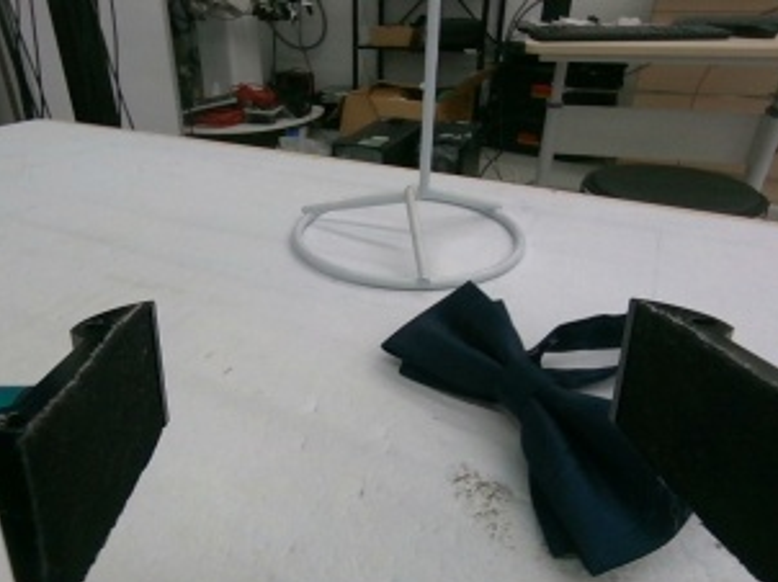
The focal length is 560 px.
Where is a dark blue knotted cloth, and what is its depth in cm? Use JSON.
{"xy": [611, 513], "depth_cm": 14.8}
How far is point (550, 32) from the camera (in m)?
1.192
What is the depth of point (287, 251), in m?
0.322
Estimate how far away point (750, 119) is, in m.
1.467
